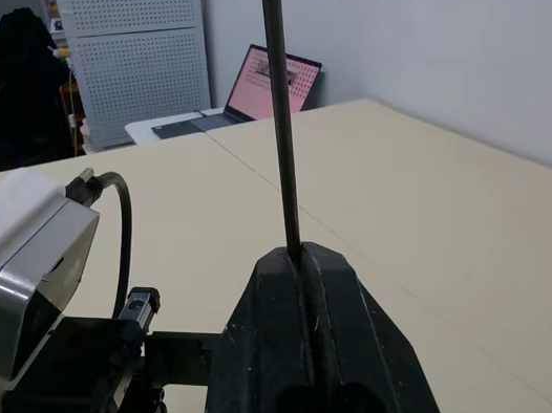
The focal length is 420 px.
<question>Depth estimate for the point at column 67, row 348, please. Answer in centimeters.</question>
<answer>About 12.7 cm</answer>
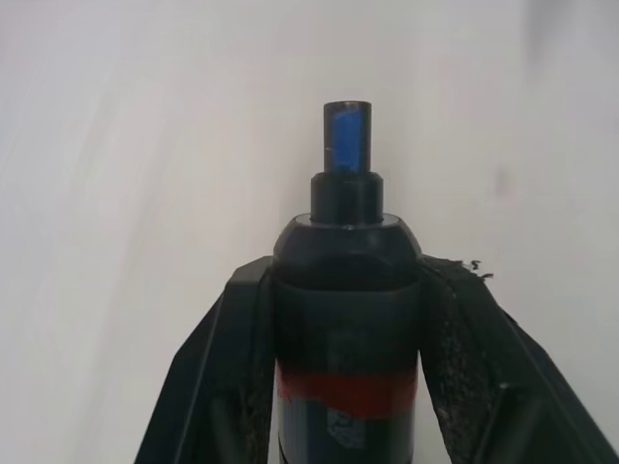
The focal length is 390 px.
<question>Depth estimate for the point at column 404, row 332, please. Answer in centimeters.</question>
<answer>About 8.0 cm</answer>
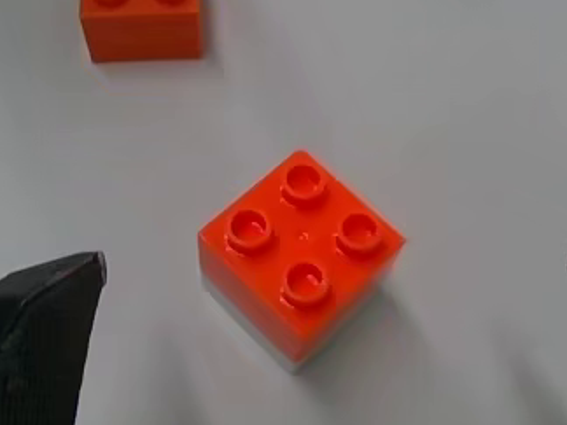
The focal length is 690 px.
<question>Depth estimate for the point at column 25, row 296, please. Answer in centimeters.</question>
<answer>About 7.6 cm</answer>
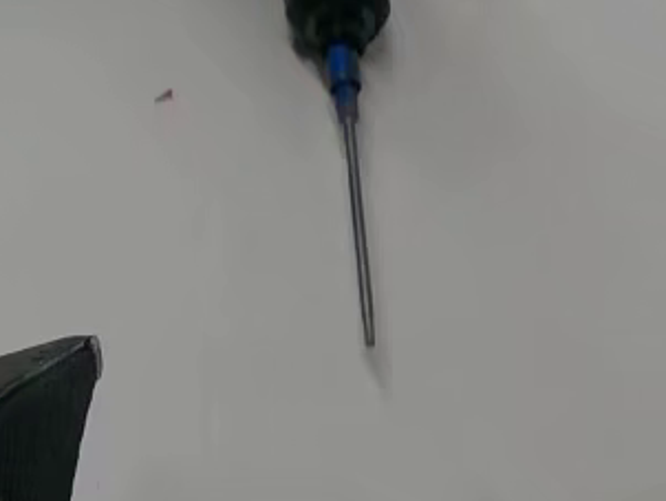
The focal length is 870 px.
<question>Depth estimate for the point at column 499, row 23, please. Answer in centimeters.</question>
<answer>About 33.8 cm</answer>
